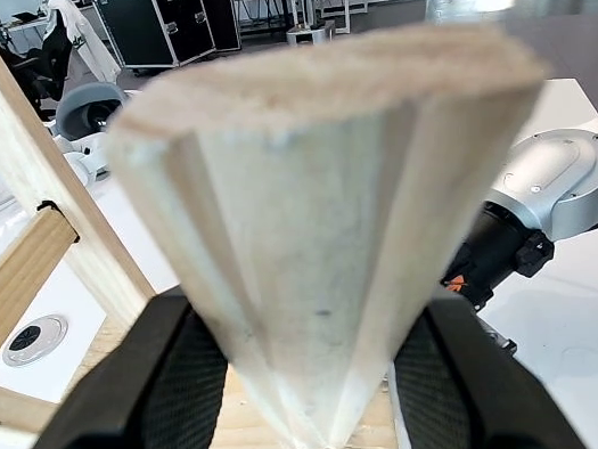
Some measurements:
Operator: what is distance of point x=537, y=328 to the camera
Robot: 24.5cm
Operator: Please tell me whether point x=551, y=307 or point x=229, y=294 is farther from the camera.
Robot: point x=551, y=307
Operator: how far is it point x=537, y=328 to point x=486, y=337
Robot: 23.8cm
Operator: How much distance separates the camera from point x=486, y=337?
Robot: 6.1cm
Operator: At what distance from the camera does point x=327, y=391 appear?
Robot: 8.7cm
